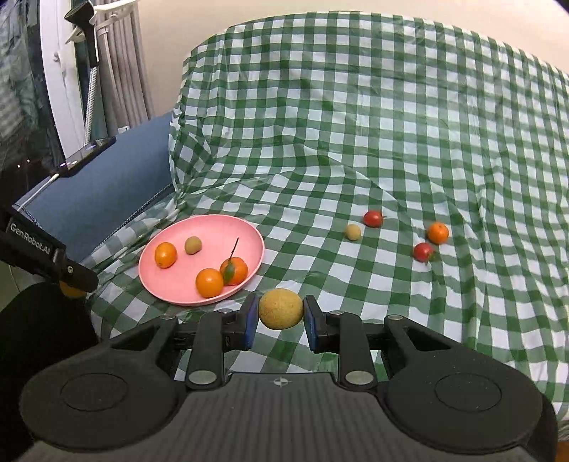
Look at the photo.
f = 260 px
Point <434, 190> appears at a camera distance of 0.50 metres.
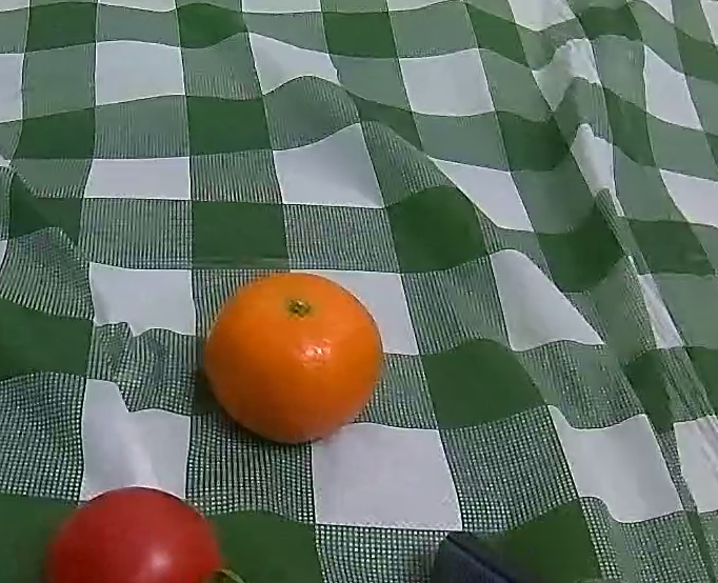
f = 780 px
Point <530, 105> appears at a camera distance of 0.29 metres.
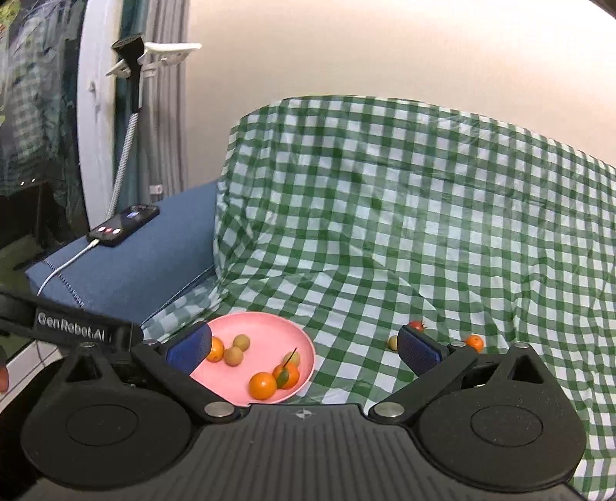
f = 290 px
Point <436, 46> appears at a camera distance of 0.63 metres.
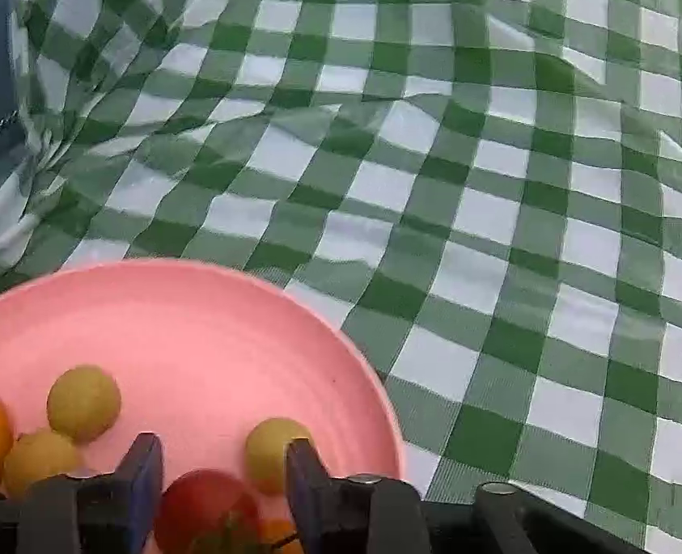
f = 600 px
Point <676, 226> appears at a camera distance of 0.32 metres.
